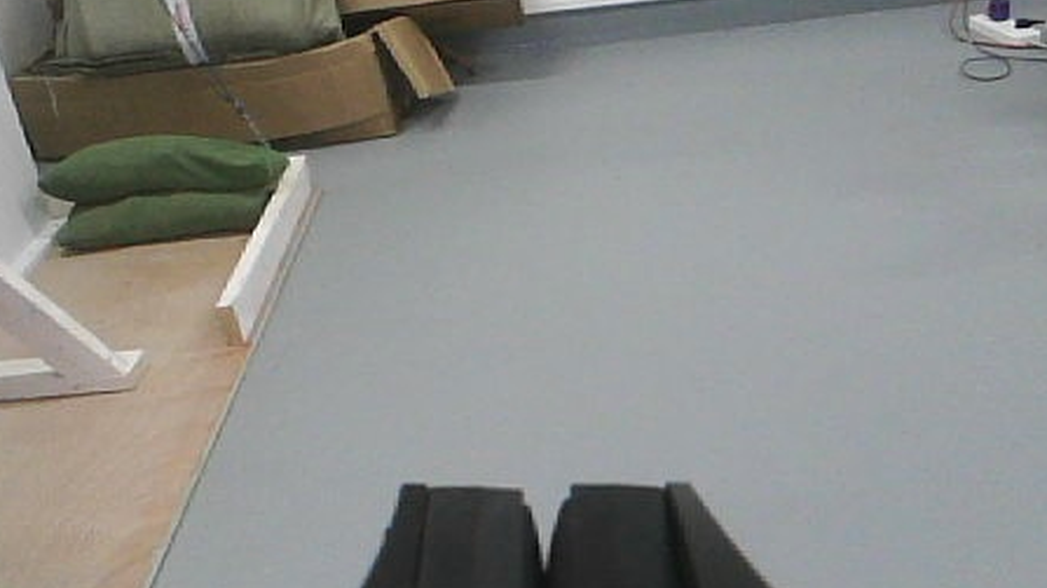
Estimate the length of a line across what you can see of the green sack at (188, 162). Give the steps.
Real size ≈ 47.7 cm
Endpoints: (42, 176), (284, 154)
Apparent size = sqrt((284 - 42)^2 + (176 - 154)^2) = 243 px
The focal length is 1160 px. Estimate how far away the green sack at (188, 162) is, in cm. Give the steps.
Depth = focal length * real size / apparent size = 1160 * 47.7 / 243 = 227.7 cm
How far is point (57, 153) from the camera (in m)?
2.854
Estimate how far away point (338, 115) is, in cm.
275.3
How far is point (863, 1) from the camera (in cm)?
319.6
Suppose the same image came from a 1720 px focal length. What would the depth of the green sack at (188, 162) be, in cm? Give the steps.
Depth = focal length * real size / apparent size = 1720 * 47.7 / 243 = 337.6 cm
